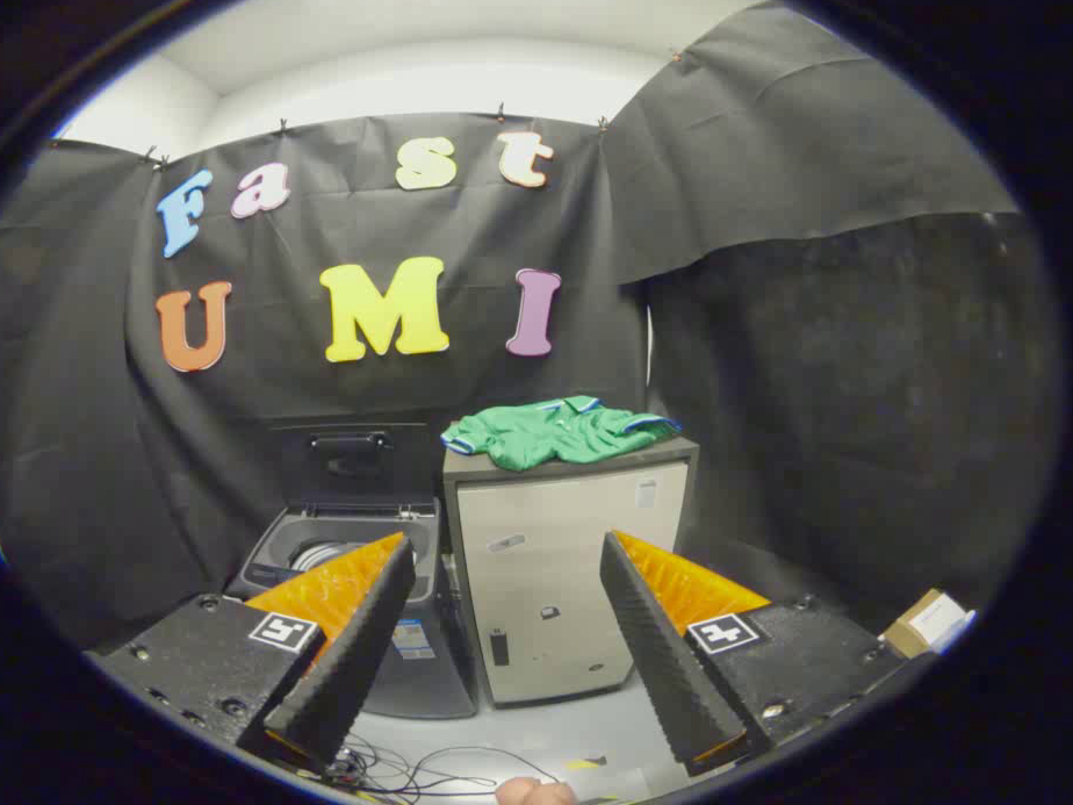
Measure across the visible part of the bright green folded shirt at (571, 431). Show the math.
Actual span ~ 36.6 cm
Edges: (444, 447), (668, 419)
Span in pixels = sqrt((668 - 444)**2 + (447 - 419)**2) = 226 px
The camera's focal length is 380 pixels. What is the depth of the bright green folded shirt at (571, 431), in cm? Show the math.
Depth = focal length * actual span / span in pixels = 380 * 36.6 / 226 = 61.5 cm
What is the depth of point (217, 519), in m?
0.978
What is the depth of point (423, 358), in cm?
108.4
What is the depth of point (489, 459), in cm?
59.5
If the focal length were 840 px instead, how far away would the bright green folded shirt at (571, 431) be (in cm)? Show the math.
Depth = focal length * actual span / span in pixels = 840 * 36.6 / 226 = 136.0 cm
